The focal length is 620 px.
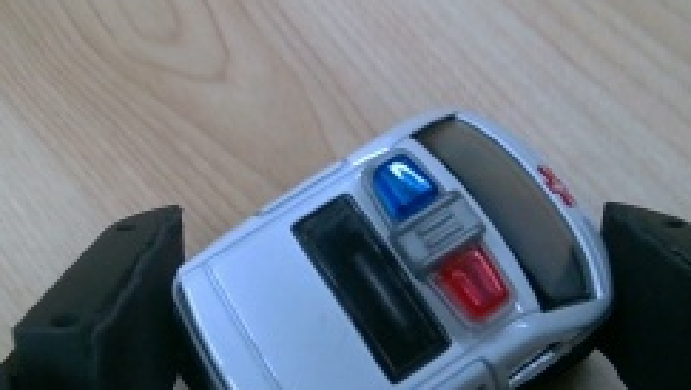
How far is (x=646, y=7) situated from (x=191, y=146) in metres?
0.099

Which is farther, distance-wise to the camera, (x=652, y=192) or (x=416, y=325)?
(x=652, y=192)

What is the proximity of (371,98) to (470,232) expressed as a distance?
0.052 metres

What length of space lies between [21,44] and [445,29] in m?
0.088

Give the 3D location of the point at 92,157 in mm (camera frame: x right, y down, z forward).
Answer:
(-49, -7, 119)

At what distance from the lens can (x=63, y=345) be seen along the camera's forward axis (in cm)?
6.2

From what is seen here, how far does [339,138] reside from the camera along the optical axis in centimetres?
12.1

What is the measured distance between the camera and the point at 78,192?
0.117m

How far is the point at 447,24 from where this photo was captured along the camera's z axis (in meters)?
0.130

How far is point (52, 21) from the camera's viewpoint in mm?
128

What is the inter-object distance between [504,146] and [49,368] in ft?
0.201

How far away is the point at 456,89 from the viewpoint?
0.125 metres

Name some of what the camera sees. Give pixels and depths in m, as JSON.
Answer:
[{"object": "small white toy police car", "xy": [331, 337], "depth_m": 0.086}]

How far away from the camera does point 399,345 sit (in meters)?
0.086

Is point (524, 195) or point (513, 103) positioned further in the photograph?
point (513, 103)

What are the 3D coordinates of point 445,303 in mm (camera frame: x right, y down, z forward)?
(14, 15, 87)

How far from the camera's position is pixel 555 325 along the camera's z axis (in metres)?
0.089
